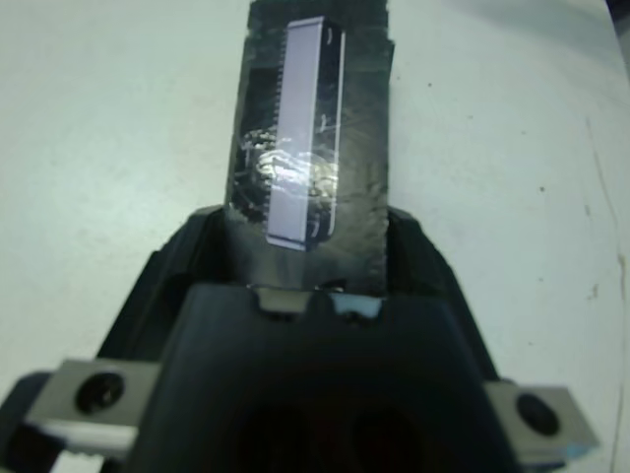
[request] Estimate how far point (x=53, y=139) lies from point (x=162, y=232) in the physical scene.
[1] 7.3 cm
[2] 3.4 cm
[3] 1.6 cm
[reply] [1] 7.3 cm
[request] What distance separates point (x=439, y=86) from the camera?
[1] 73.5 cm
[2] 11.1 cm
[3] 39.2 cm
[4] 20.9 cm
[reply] [4] 20.9 cm
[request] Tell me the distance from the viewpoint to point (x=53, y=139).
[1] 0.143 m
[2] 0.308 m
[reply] [1] 0.143 m
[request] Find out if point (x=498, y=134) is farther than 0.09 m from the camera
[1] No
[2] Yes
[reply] [2] Yes
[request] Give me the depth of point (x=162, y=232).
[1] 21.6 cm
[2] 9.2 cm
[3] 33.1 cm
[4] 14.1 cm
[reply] [4] 14.1 cm
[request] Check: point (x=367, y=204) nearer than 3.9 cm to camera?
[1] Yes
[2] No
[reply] [2] No
